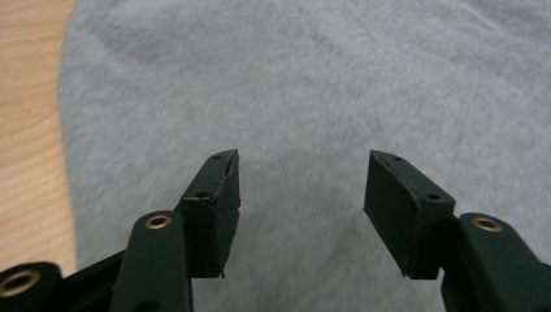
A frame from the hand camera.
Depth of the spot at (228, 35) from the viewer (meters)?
Roughly 0.171 m from the viewpoint.

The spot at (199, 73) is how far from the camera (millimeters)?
Roughly 159 mm.

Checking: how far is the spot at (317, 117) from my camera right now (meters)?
I'd estimate 0.146 m.

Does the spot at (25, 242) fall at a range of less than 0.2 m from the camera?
yes

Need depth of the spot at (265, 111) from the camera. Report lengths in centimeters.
Around 14.7 cm.

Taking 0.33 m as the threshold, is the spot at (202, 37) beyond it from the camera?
no

